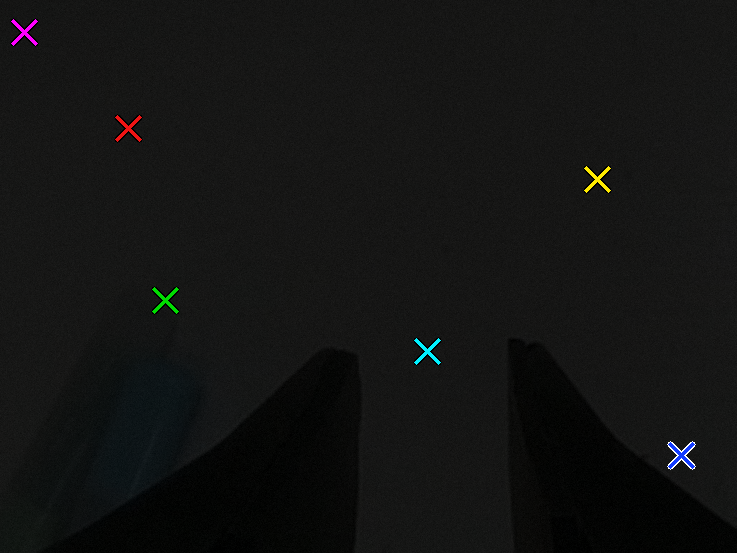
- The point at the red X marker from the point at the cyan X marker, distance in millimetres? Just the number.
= 143
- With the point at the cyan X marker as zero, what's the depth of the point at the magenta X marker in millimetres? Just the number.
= 98
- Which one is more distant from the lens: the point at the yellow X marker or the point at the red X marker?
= point at the red X marker
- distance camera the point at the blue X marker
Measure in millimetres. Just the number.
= 299
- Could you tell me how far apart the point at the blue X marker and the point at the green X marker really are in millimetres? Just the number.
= 177
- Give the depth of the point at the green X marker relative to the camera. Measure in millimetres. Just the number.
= 380
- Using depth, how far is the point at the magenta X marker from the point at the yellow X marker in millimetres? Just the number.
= 235
